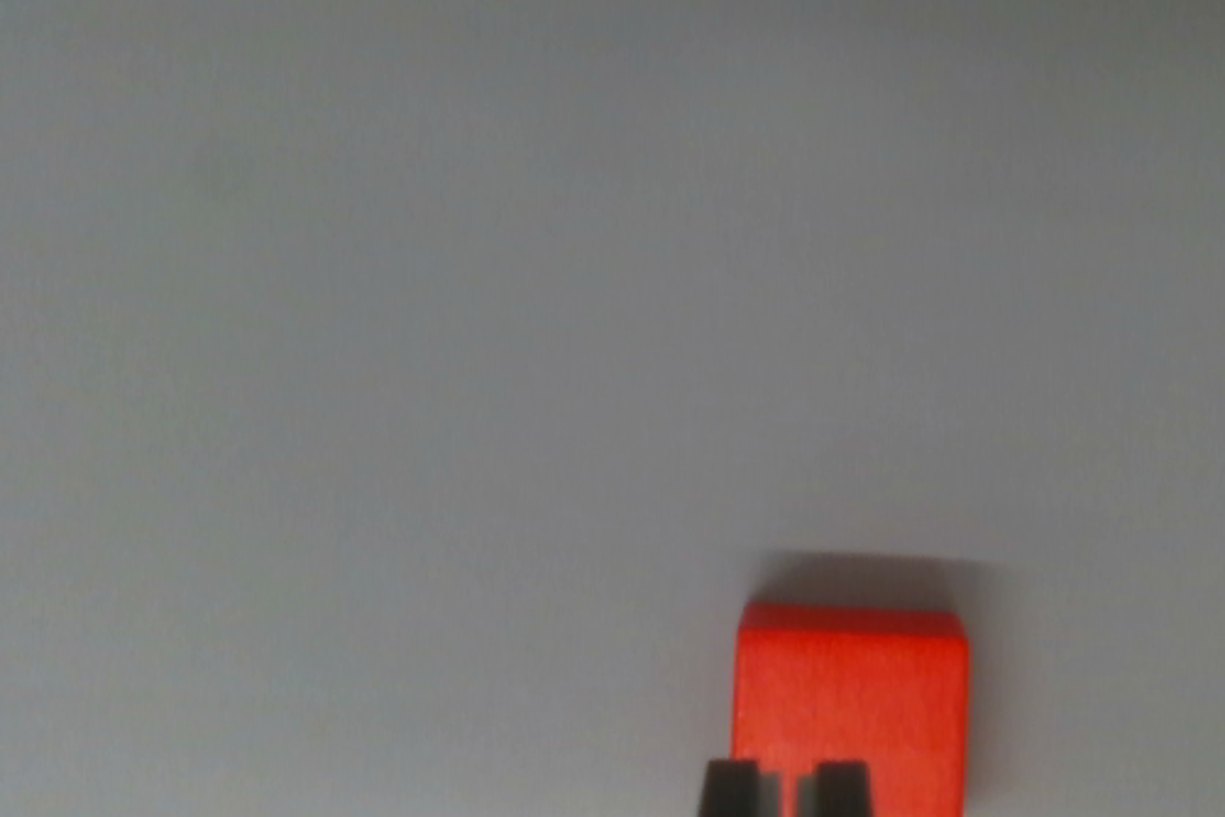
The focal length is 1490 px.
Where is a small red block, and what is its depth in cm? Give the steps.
Pixel: (835, 681)
Endpoints: (732, 729), (964, 740)
Apparent size = √((964 - 732)² + (740 - 729)²) = 232 px
True size ≈ 4.4 cm
Distance from the camera = focal length × true size / apparent size = 1490 × 4.4 / 232 = 28.3 cm
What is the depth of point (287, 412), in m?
0.305
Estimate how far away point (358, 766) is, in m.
0.306
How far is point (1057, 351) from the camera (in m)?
0.301
